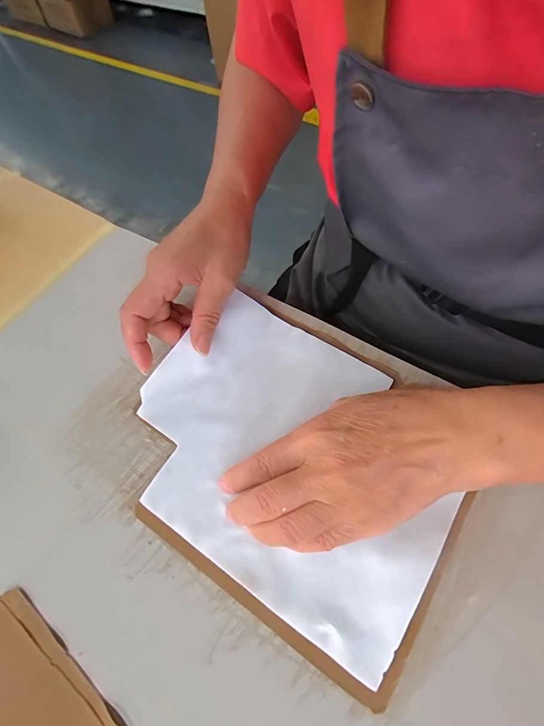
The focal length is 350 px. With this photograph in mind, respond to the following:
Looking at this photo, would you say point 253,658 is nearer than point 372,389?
Yes

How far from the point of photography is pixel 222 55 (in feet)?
5.392

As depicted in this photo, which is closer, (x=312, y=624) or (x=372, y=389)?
(x=312, y=624)

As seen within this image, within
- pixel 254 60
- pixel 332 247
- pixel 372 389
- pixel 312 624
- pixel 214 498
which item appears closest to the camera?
pixel 312 624

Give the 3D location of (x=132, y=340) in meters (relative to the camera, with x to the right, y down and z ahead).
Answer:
(-0.100, -0.016, 0.251)

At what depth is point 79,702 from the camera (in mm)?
204

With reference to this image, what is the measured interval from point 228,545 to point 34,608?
0.130 m

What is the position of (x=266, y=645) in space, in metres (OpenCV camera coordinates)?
(-0.003, 0.169, 0.210)

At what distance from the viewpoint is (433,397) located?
207 millimetres

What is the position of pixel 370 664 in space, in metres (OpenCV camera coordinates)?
(0.057, 0.172, 0.201)

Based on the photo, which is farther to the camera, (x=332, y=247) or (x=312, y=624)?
(x=332, y=247)

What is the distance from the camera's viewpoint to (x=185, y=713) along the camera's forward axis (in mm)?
198

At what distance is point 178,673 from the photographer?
8.14 inches

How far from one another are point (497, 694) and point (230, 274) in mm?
304

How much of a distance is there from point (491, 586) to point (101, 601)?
0.246 metres

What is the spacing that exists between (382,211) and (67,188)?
72.07 inches

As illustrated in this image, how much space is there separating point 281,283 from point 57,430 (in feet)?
1.163

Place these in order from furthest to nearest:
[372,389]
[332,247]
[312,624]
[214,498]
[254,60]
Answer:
[332,247], [254,60], [372,389], [214,498], [312,624]

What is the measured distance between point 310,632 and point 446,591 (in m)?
0.087

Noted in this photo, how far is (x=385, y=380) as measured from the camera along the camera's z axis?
27.6 cm

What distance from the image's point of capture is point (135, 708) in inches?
7.88

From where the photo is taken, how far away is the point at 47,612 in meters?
0.225

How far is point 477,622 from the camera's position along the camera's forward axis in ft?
0.686
